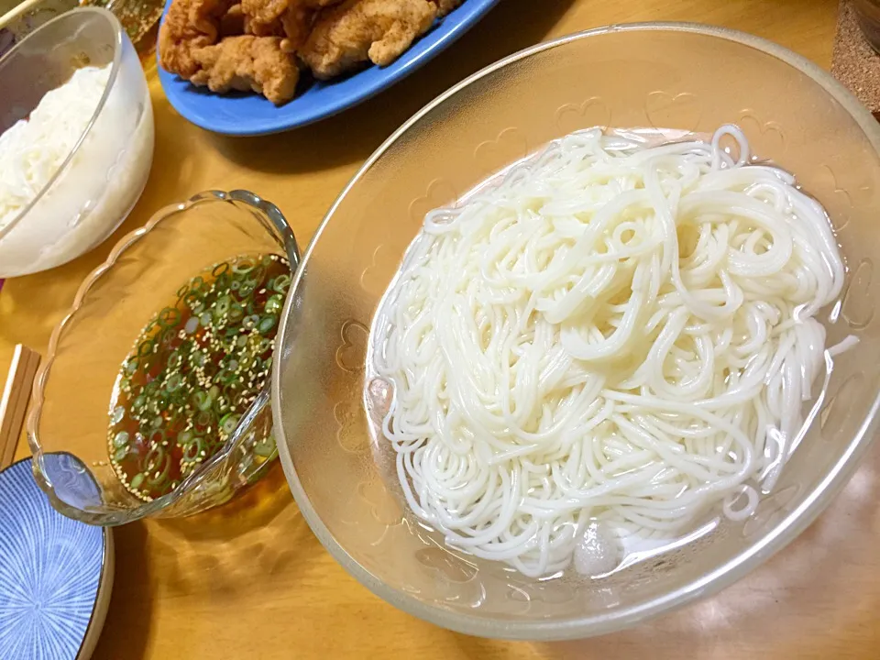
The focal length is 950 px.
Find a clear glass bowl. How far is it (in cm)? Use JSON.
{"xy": [110, 345], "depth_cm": 37.0}
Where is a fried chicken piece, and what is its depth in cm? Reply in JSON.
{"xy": [247, 67], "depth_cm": 39.2}
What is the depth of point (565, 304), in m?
0.264
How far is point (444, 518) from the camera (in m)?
0.271
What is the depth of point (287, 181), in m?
0.390
